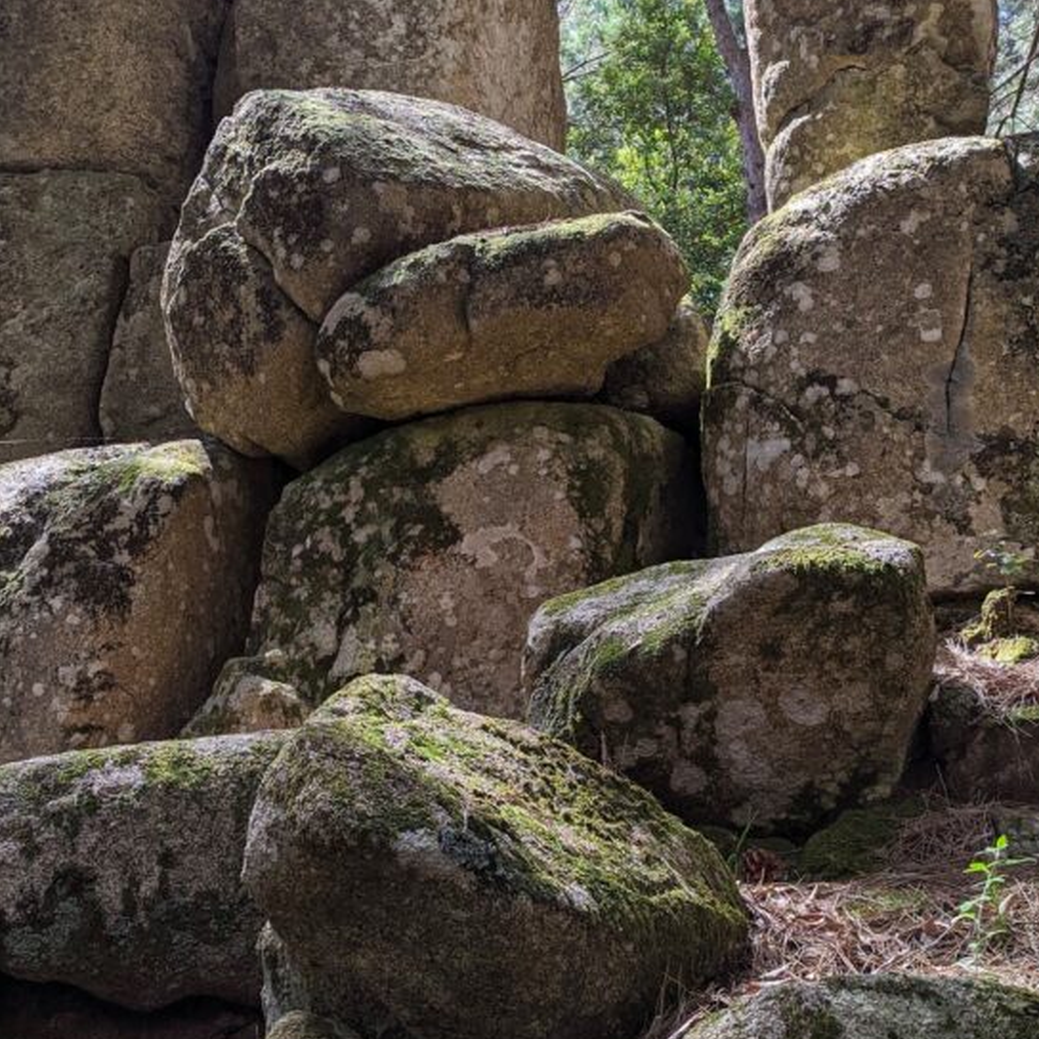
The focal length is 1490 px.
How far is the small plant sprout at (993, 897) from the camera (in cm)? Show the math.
Edges: (998, 834), (976, 961)
Physical size: about 25.4 cm
Apparent size = sqrt((998 - 976)^2 + (961 - 834)^2) = 129 px
Distance from the camera = focal length * physical size / apparent size = 1490 * 25.4 / 129 = 293.4 cm
